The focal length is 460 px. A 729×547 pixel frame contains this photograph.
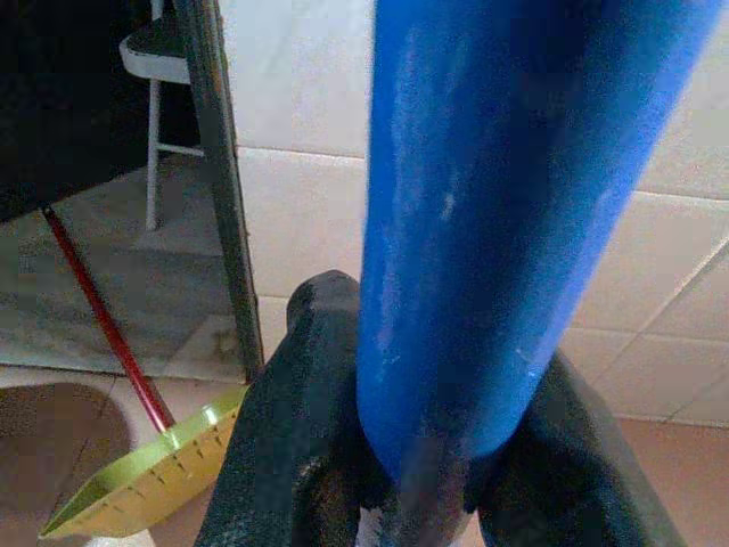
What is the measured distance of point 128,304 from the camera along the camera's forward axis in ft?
2.949

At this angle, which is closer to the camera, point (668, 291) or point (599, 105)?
point (599, 105)

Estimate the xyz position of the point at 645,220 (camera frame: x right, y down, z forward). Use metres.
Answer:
(0.283, -0.050, 0.467)

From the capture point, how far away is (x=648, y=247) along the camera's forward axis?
497mm

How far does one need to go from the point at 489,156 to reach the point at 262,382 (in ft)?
0.138

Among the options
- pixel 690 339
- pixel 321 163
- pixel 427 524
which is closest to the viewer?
pixel 427 524

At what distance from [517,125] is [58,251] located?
3.741 feet

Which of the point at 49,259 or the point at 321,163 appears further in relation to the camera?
the point at 49,259

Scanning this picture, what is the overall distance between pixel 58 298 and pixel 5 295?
0.319ft

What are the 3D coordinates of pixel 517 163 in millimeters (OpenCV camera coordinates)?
(15, -10, 45)

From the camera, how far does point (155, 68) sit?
76.1cm

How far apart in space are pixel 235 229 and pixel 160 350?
0.434 metres

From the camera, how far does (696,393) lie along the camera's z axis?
0.753 metres

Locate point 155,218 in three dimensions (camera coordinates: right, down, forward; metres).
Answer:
(-0.475, -0.115, 1.030)

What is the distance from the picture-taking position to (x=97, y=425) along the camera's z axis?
0.757 metres

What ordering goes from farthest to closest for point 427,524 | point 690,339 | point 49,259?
point 49,259 → point 690,339 → point 427,524

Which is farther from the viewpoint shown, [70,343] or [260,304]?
[70,343]

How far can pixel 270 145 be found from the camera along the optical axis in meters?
0.434

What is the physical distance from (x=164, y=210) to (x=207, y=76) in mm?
770

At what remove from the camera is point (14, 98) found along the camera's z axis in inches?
34.51

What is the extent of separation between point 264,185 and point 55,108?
2.476 ft

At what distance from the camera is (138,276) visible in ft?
3.099

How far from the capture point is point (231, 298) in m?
0.658
